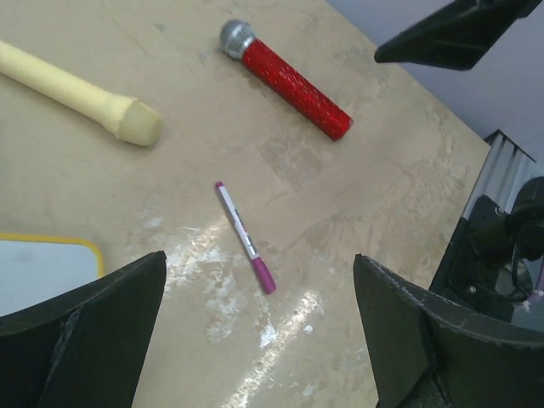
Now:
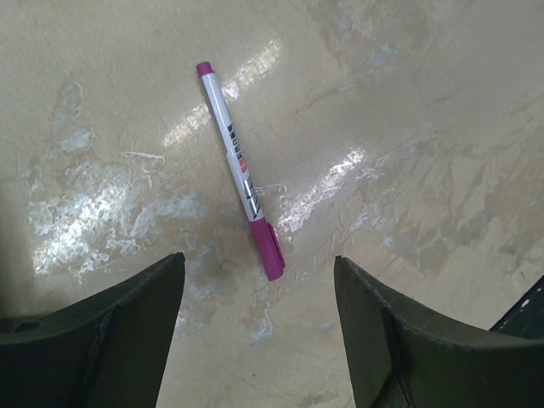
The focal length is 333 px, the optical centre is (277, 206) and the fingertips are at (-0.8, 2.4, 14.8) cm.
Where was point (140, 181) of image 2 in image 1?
[187, 242]
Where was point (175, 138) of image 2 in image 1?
[205, 218]
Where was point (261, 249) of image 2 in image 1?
[261, 277]
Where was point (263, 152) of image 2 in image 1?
[252, 223]
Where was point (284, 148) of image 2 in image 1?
[263, 221]
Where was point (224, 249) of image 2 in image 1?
[238, 280]
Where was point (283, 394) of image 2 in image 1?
[290, 385]
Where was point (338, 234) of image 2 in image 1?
[302, 267]
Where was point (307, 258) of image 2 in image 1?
[287, 283]
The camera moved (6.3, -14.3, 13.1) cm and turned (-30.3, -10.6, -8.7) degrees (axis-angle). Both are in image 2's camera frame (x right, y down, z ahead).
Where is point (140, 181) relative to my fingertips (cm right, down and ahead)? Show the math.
In image 1: (187, 242)
Lens distortion: small
With the camera's turn undone = (187, 242) rotated by (30.3, 10.6, 8.7) degrees = (256, 48)
Disparity in y = 48 - 181 = -133 px
Pixels from centre = 48 - 206 = -158 px
Depth = (focal length * move down - pixels from centre * move ahead) / disparity = (333 * (-14.3) - (-158) * 13.1) / (-133) = (-4761.9 - (-2069.8)) / (-133) = -2692.1 / (-133) = 20.2 cm
Right of the camera = (x - centre x) * depth / focal length = (140 - 277) * 20.2 / 333 = -8.3 cm
Down from the camera = (y - centre y) * depth / focal length = (181 - 206) * 20.2 / 333 = -1.5 cm
Offset = (right, down, depth) - fingertips = (-8.3, -1.5, 20.2) - (-0.8, 2.4, 14.8) = (-7.5, -3.9, 5.4) cm
Between the fingers? no
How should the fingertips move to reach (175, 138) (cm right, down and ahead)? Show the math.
In image 1: (205, 218)
Lens distortion: small
With the camera's turn undone = (205, 218) rotated by (30.3, 10.6, 8.7) degrees = (277, 21)
Disparity in y = 21 - 138 = -117 px
Pixels from centre = 21 - 206 = -185 px
Depth = (focal length * move down - pixels from centre * move ahead) / disparity = (333 * (-14.3) - (-185) * 13.1) / (-117) = (-4761.9 - (-2423.5)) / (-117) = -2338.4 / (-117) = 20.0 cm
Right of the camera = (x - centre x) * depth / focal length = (175 - 277) * 20.0 / 333 = -6.1 cm
Down from the camera = (y - centre y) * depth / focal length = (138 - 206) * 20.0 / 333 = -4.1 cm
Offset = (right, down, depth) - fingertips = (-6.1, -4.1, 20.0) - (-0.8, 2.4, 14.8) = (-5.3, -6.5, 5.2) cm
Between the fingers? no
